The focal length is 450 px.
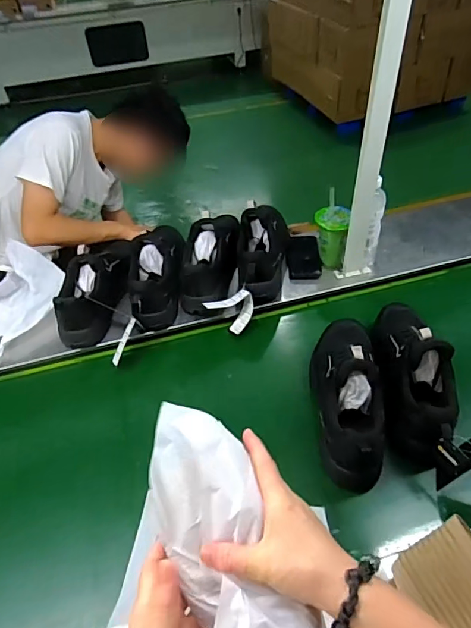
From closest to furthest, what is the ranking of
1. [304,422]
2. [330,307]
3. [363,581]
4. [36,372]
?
[363,581] < [304,422] < [36,372] < [330,307]

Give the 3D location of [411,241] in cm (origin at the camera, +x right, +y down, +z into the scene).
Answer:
(46.2, -19.0, 119.0)

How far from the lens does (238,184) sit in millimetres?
2829

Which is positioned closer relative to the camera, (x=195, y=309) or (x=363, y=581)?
(x=363, y=581)

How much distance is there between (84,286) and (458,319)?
84.0 cm

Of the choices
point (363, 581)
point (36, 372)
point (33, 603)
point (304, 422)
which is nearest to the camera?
point (363, 581)

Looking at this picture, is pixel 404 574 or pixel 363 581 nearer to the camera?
pixel 363 581

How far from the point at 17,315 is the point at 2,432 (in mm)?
301

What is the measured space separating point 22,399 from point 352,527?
0.67 metres

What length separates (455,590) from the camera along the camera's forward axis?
53.4 cm

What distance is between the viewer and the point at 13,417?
87.1 centimetres

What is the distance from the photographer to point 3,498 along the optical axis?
777mm

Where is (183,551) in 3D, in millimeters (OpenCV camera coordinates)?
(-44, 199, 380)

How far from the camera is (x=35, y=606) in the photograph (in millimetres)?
684

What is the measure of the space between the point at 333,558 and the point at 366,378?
440 mm

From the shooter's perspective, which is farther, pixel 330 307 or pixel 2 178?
pixel 2 178

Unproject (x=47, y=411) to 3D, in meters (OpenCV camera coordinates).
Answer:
(-0.362, 0.189, 0.874)

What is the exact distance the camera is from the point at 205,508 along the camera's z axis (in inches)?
14.69

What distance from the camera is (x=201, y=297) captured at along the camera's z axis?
1024 mm

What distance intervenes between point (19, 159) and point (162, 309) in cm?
57.7

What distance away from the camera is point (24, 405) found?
89.2 cm

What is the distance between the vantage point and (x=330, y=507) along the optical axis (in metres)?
0.78

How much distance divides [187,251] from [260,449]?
2.277ft
